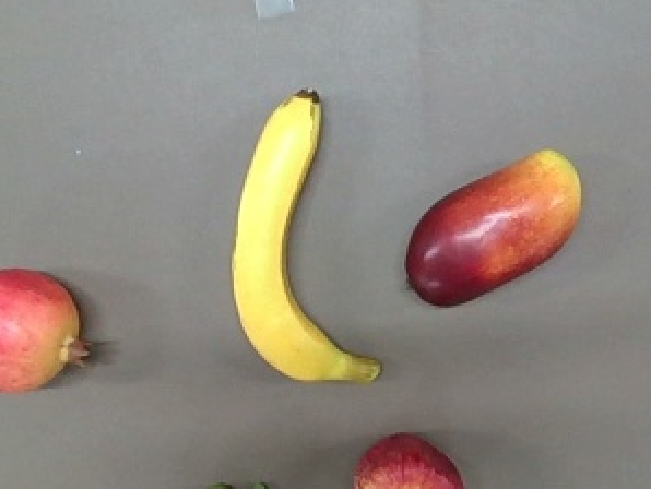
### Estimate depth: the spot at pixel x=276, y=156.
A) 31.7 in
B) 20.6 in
B

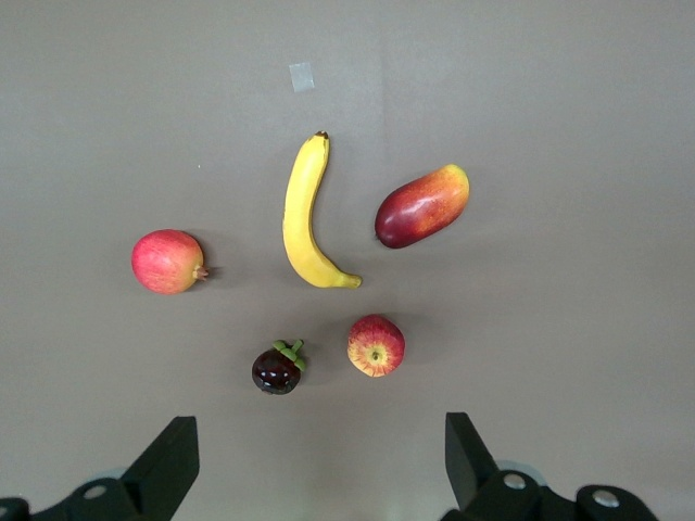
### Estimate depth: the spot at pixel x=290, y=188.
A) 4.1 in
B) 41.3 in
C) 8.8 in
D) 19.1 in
D

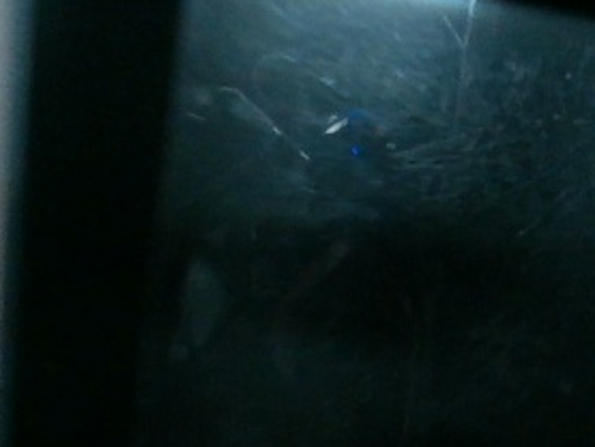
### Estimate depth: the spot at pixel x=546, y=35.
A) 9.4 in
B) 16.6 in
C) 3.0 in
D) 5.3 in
A

